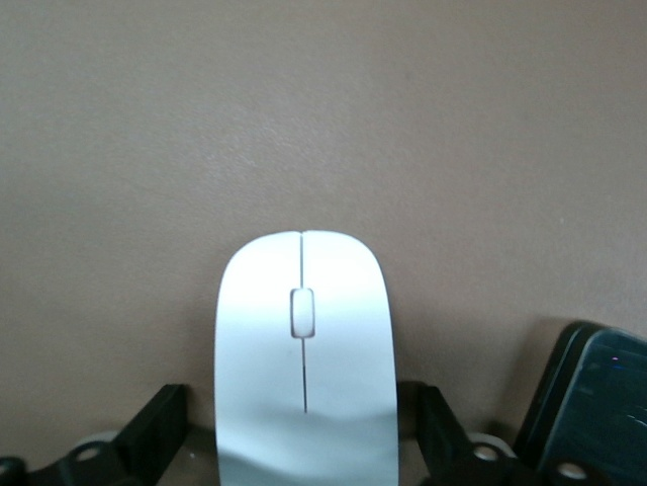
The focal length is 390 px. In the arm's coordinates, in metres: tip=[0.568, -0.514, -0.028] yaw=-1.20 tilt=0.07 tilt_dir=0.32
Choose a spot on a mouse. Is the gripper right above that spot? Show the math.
Mouse: pixel (304, 361)
Going straight down, the gripper lands at: (302, 395)
Error right in the image ~ 0.003 m
Error up in the image ~ 0.025 m
Image right, in the arm's axes = (cos(yaw), sin(yaw)) = (cos(-1.20), sin(-1.20)) = (0.362, -0.932)
Image up, in the arm's axes = (-sin(yaw), cos(yaw)) = (0.932, 0.362)
Move = error right * image right + error up * image up = 0.003 * (0.362, -0.932) + 0.025 * (0.932, 0.362) = (0.024, 0.006) m
Goal = tip + move = (0.568, -0.514) + (0.024, 0.006) = (0.592, -0.508) m
Distance to move = sqrt(0.024**2 + 0.006**2) = 0.025 m
Lined up (within 0.02 m)? 0.025 >= 0.02, so no
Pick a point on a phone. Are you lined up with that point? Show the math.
Phone: pixel (587, 414)
Going straight down, the gripper lands at: (302, 395)
Error right in the image ~ 0.097 m
Error up in the image ~ 0.005 m (as if seen from straight overhead; perspective puts the point's pixel below the landing spot)
Image right, in the arm's axes = (cos(yaw), sin(yaw)) = (cos(-1.20), sin(-1.20)) = (0.362, -0.932)
Image up, in the arm's axes = (-sin(yaw), cos(yaw)) = (0.932, 0.362)
Move = error right * image right + error up * image up = 0.097 * (0.362, -0.932) + 0.005 * (0.932, 0.362) = (0.040, -0.089) m
Goal = tip + move = (0.568, -0.514) + (0.040, -0.089) = (0.608, -0.603) m
Distance to move = sqrt(0.040**2 + (-0.089)**2) = 0.098 m
Lined up (within 0.02 m)? 0.098 >= 0.02, so no
